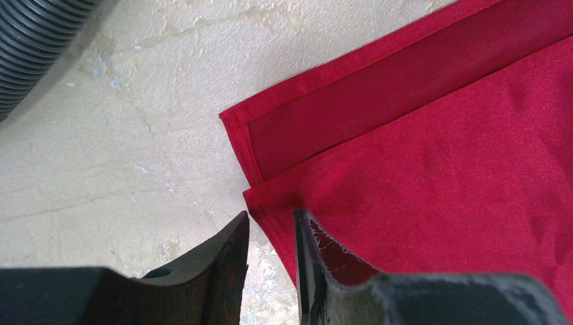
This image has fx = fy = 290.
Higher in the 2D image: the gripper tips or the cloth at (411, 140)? The cloth at (411, 140) is higher in the 2D image.
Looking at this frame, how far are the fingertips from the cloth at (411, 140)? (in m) Estimated at 0.075 metres.
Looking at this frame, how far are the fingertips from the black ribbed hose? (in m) Estimated at 0.125 metres.
